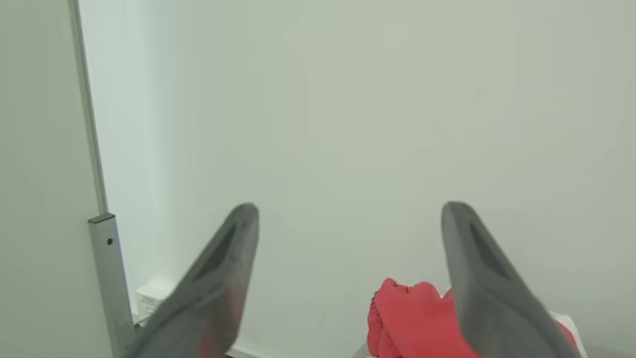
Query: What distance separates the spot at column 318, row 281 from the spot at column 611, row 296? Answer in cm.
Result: 42.5 centimeters.
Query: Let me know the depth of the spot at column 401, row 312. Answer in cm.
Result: 38.6 centimeters.
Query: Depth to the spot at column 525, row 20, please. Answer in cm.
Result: 54.8 centimeters.
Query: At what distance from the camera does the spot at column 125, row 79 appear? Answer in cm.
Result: 82.3 centimeters.
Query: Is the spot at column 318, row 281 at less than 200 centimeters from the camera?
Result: Yes.
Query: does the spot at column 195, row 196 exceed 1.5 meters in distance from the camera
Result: No.
